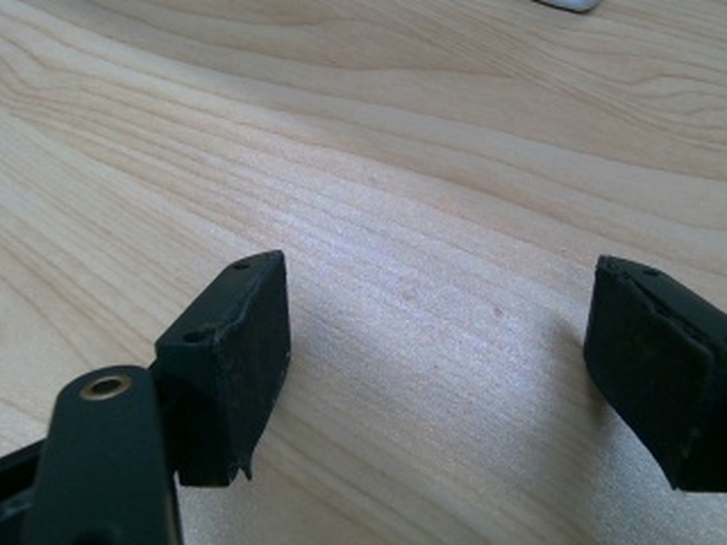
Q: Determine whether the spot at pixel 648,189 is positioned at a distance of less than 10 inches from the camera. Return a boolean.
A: true
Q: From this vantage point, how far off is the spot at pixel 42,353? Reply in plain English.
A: About 4.4 inches.
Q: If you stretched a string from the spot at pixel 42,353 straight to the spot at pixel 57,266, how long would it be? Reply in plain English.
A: Around 0.8 inches, point to point.
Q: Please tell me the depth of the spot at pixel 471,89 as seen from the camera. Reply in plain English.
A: Somewhere near 5.6 inches.
